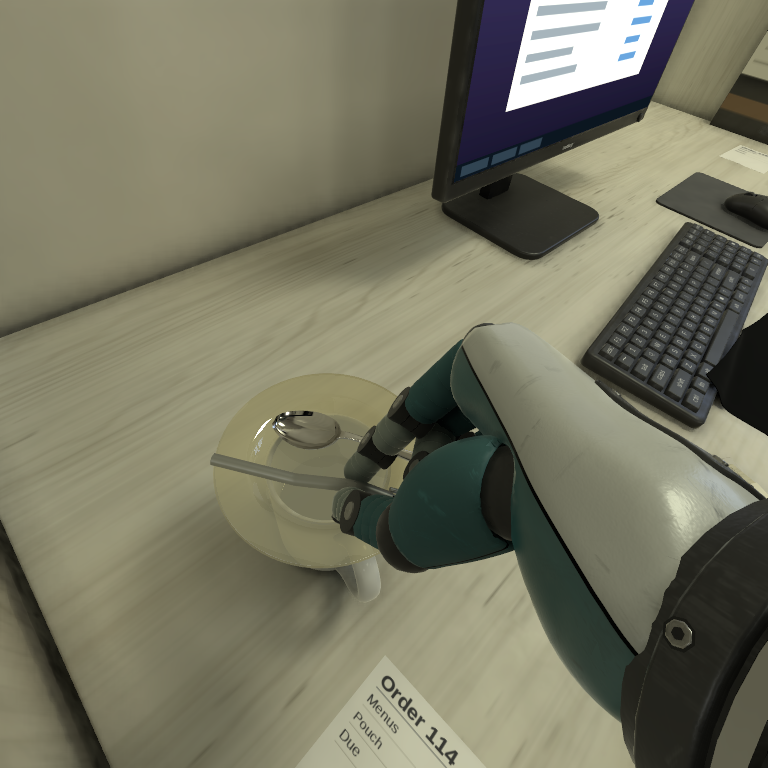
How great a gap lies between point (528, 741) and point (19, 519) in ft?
1.278

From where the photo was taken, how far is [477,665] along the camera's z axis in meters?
0.293

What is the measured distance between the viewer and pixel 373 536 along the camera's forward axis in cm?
13.9

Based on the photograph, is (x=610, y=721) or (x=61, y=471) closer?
(x=610, y=721)

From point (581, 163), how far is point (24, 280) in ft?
3.127

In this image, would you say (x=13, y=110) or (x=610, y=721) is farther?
(x=13, y=110)

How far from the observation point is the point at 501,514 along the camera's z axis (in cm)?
9.3

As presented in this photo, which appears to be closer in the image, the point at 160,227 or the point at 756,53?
the point at 160,227

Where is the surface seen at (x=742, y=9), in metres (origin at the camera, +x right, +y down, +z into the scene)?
(0.864, -0.903, 1.033)

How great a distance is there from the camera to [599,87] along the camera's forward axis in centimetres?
57.6

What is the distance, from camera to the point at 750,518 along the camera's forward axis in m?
0.063

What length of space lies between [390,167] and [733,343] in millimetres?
540

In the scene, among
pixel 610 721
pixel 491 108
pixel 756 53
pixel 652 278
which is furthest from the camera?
pixel 756 53

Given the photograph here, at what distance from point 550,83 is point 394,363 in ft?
1.214

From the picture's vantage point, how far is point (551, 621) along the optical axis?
0.077 meters

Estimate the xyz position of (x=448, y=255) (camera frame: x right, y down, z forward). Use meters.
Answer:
(0.092, -0.183, 0.612)

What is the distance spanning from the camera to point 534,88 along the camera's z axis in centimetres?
47.6

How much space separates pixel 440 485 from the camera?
10.2cm

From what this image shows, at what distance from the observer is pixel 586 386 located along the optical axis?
0.332 ft

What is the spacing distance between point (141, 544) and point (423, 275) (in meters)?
0.436

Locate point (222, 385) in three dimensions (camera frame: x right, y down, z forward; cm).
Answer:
(-15.9, 0.1, 42.3)

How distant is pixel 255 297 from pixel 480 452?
46.4 centimetres

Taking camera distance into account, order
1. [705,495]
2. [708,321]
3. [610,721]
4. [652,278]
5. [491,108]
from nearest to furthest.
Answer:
1. [705,495]
2. [610,721]
3. [491,108]
4. [708,321]
5. [652,278]
